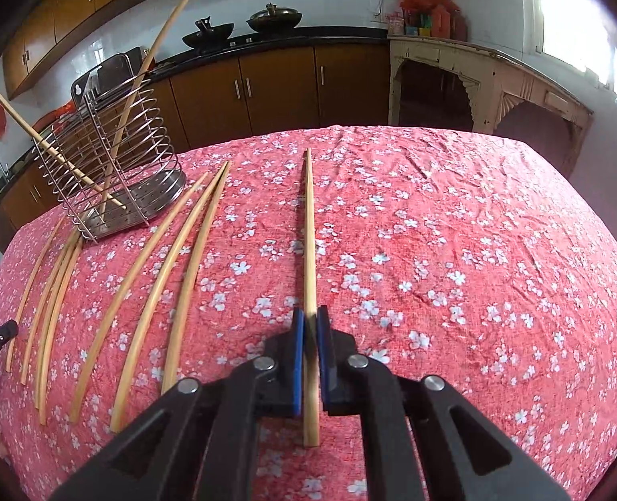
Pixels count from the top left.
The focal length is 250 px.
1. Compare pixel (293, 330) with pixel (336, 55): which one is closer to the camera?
The closer one is pixel (293, 330).
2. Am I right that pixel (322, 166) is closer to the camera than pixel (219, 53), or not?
Yes.
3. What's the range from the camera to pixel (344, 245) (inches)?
Looks like 6.5 in.
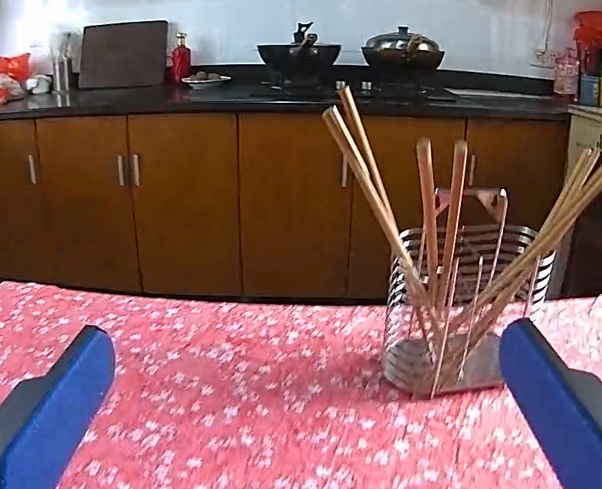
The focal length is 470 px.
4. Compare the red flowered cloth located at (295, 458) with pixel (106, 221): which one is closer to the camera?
The closer one is the red flowered cloth located at (295, 458).
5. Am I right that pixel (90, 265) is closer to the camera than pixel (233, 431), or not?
No.
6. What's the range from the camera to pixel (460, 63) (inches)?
Looks like 74.4 in.
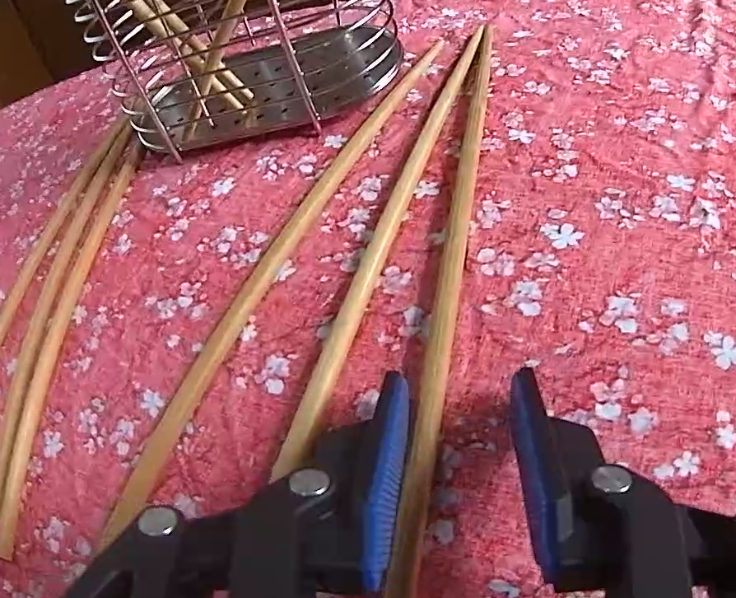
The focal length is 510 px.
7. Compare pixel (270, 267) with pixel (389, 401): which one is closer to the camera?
The closer one is pixel (389, 401).
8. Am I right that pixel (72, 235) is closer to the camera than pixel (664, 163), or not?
No.
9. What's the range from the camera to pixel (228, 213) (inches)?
Looks like 7.9 in.
